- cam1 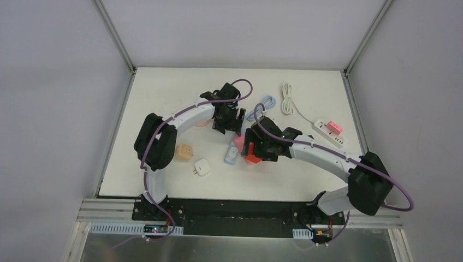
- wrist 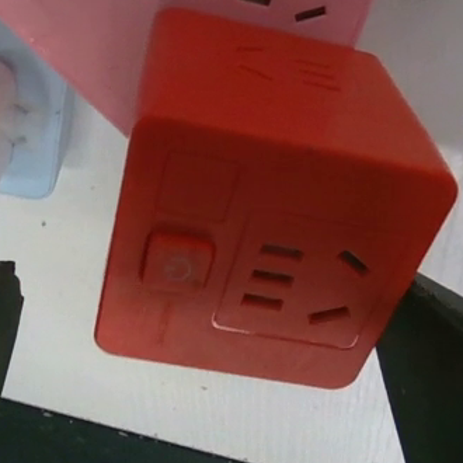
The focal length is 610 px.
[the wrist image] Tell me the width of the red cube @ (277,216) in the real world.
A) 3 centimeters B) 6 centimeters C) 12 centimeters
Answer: B
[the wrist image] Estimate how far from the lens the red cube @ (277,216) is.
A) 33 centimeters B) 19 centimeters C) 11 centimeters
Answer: C
